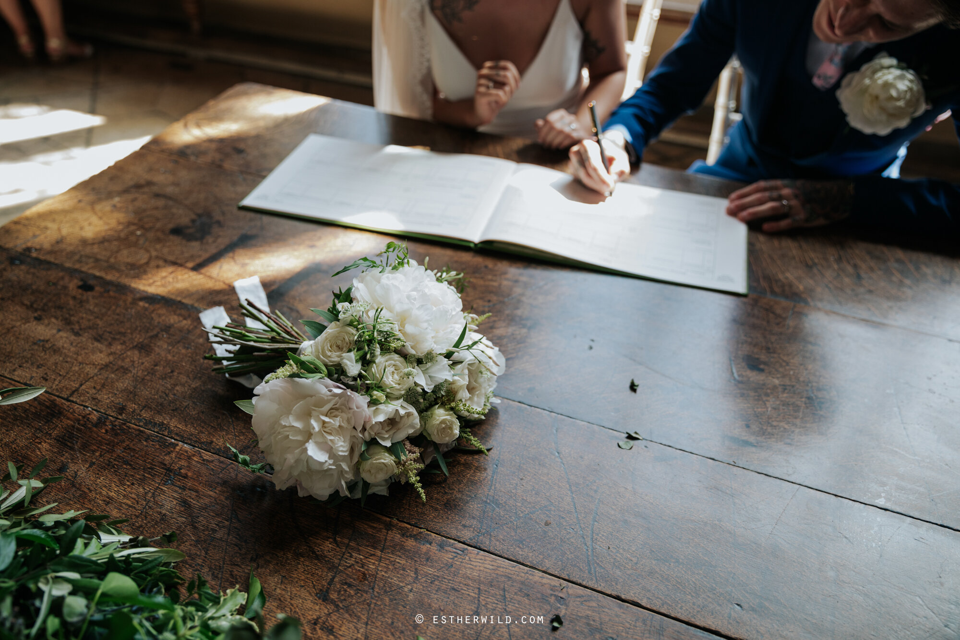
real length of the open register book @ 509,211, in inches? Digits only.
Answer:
28.3
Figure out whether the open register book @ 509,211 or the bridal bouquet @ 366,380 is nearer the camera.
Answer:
bridal bouquet
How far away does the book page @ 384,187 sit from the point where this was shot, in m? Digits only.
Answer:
1.096
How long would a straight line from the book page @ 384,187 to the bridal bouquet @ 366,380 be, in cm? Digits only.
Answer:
48.1
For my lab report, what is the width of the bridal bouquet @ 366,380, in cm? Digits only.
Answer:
24.3
